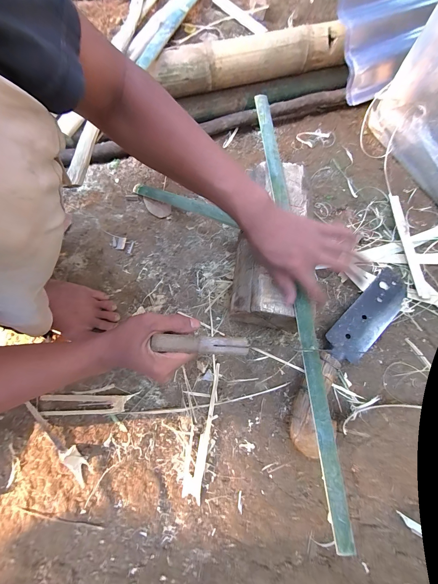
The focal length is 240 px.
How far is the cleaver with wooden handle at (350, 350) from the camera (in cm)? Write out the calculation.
Opposite edges: (391, 270), (294, 446)
Physical span ≈ 36.0 cm
Span in the image = √((391 - 294)² + (446 - 270)²) = 201 px
Depth = focal length × physical span / span in the image = 240 × 36.0 / 201 = 43.0 cm
